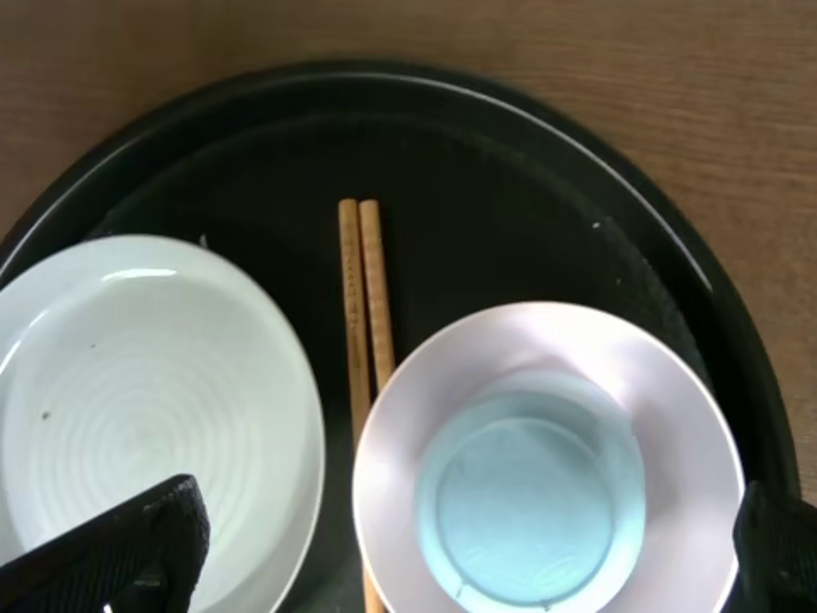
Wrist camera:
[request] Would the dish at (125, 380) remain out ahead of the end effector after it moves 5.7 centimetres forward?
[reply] Yes
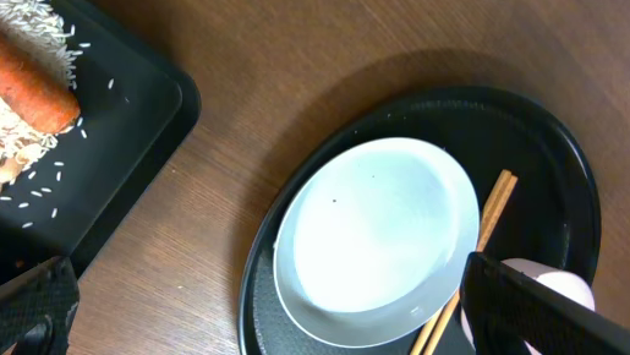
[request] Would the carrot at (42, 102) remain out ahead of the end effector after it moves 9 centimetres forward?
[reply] Yes
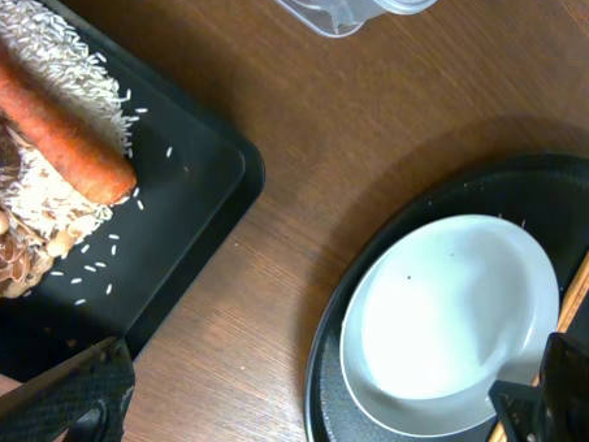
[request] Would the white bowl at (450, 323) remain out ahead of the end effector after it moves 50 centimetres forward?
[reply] No
